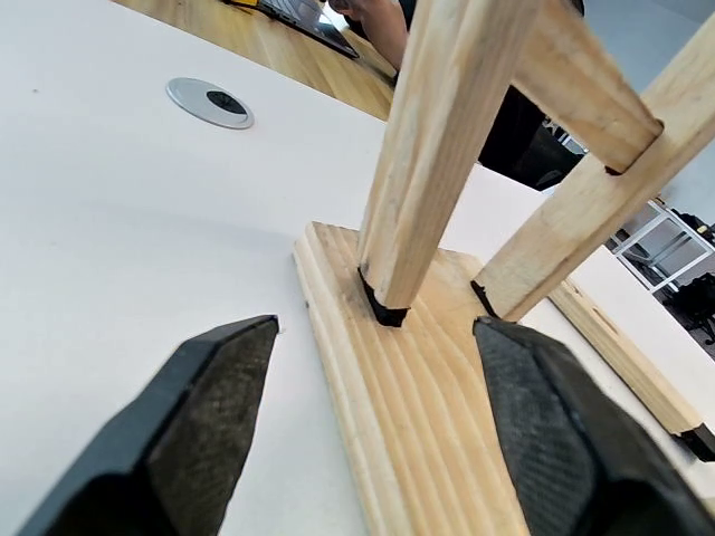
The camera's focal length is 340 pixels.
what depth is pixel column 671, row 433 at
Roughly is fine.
28cm
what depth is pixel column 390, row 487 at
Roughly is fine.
11cm
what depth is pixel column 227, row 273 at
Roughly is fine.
15cm
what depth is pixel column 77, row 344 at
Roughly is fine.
11cm
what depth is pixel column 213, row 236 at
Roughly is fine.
16cm
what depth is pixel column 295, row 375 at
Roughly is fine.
14cm
